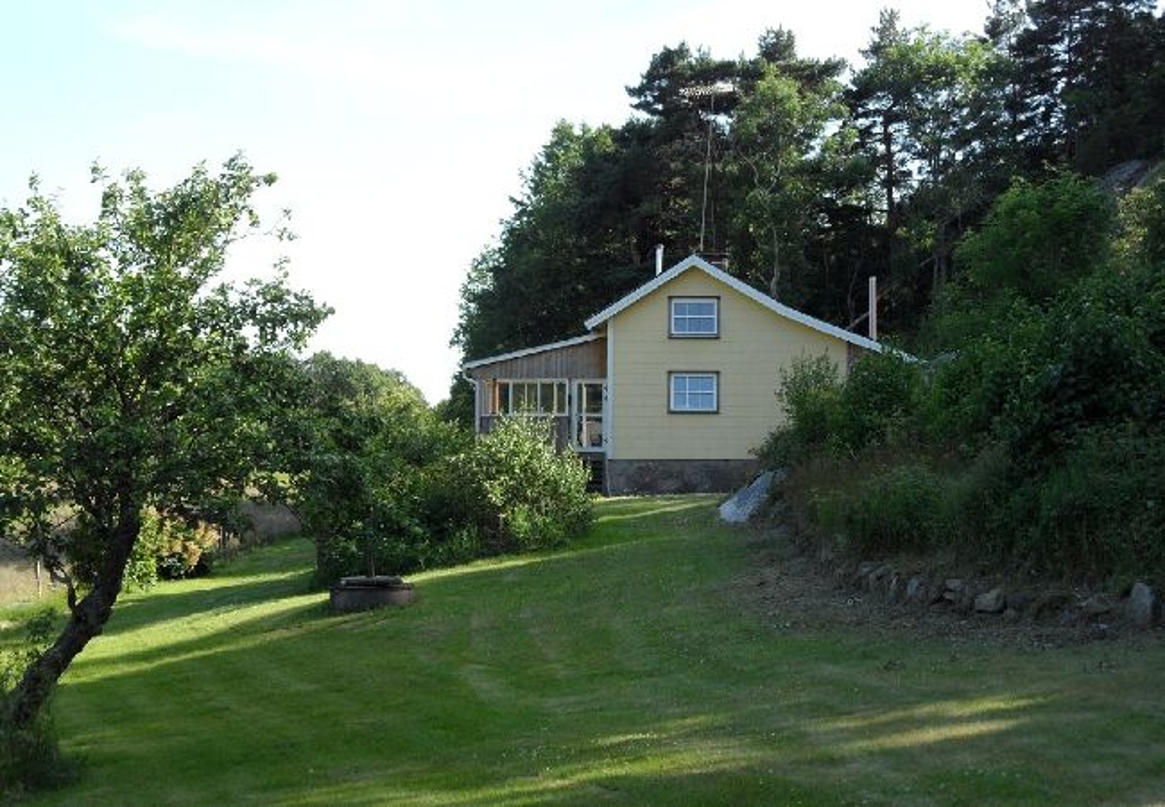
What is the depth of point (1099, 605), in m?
10.746
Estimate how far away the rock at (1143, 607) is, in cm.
1035.9
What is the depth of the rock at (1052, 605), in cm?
1118.8
